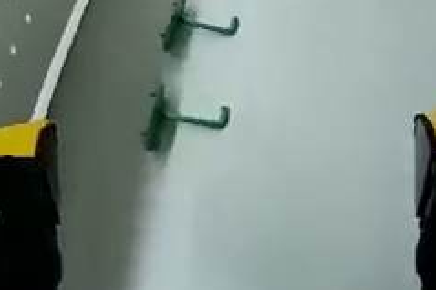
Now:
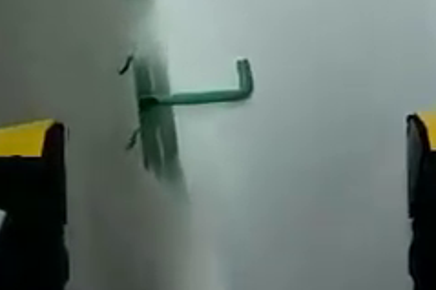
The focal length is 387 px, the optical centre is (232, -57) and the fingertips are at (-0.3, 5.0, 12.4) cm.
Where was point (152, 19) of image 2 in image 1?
[180, 77]
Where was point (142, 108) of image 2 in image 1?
[158, 120]
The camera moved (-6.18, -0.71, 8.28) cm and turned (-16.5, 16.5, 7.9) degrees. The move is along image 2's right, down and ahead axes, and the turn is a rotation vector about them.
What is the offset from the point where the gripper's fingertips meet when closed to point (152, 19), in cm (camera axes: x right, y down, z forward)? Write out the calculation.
Same point in image 1: (180, 77)
Lens distortion: small
Corrected for the turn = (180, 77) rotated by (16.5, -16.5, -7.9) degrees = (77, -21)
Shift in x = 77 - 152 = -75 px
Pixels from centre = 77 - 232 = -155 px
Depth = (focal length * move right - pixels from centre * move ahead) / shift = (387 * (-6.18) - (-155) * 8.28) / (-75) = (-2391.66 - (-1283.4)) / (-75) = -1108.26 / (-75) = 14.8 cm
Right of the camera: about -3.2 cm
Down from the camera: about 3.0 cm
From the fingertips = (right, down, depth) - fingertips = (-3.2, 3.0, 14.8) - (-0.3, 5.0, 12.4) = (-2.9, -2.0, 2.4) cm
Would closing now pinch that exact spot? no
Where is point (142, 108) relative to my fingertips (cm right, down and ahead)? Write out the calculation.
Same point in image 1: (158, 120)
Lens distortion: too large to triangulate
Depth by eye: about 12.8 cm
Right of the camera: about -3.2 cm
Down from the camera: about 5.9 cm
From the fingertips = (right, down, depth) - fingertips = (-3.2, 5.9, 12.8) - (-0.3, 5.0, 12.4) = (-2.9, 0.9, 0.4) cm
Would closing now pinch that exact spot? maybe
